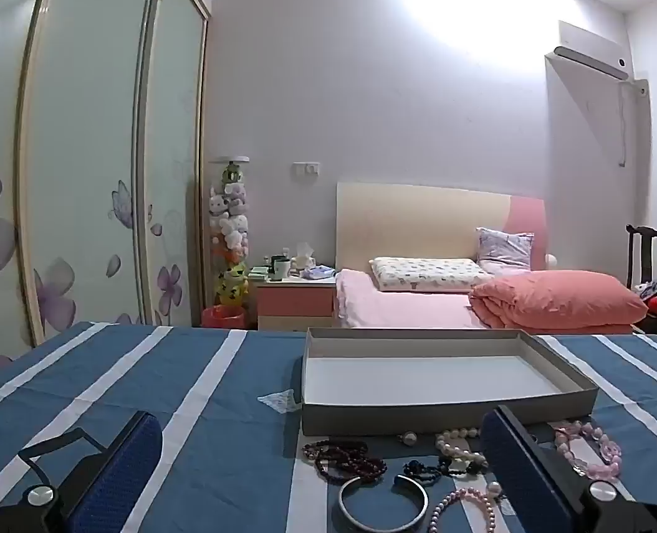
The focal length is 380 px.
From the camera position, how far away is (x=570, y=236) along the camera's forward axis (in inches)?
98.17

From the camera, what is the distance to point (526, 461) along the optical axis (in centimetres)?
7.4

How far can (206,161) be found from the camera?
2.33 meters

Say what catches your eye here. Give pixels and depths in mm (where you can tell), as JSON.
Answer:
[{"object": "chunky pink bead bracelet", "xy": [591, 449]}, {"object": "nightstand", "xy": [295, 299], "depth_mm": 2164}, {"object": "small pink pearl bracelet", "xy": [462, 523]}, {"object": "empty grey tray", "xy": [448, 411], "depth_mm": 320}, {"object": "silver cuff", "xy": [384, 505], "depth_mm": 238}, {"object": "bed", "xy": [423, 309], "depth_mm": 1744}]

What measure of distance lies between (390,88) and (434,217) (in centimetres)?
89.9

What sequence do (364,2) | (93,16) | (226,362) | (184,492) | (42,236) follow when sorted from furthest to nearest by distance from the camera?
(364,2) → (93,16) → (42,236) → (226,362) → (184,492)

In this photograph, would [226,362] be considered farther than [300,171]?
No

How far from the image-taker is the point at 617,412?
0.33 m

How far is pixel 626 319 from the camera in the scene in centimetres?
121.2

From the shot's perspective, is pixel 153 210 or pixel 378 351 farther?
pixel 153 210

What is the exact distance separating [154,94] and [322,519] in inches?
73.68

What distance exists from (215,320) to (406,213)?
4.328 ft

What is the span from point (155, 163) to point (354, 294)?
1185 mm

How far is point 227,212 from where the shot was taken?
2.23 metres

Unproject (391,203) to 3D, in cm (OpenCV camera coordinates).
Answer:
(39.1, -39.9, 237.4)

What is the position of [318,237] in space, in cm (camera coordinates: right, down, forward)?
(-6.1, -18.6, 245.7)

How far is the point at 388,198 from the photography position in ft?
7.78

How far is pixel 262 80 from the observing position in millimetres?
2283
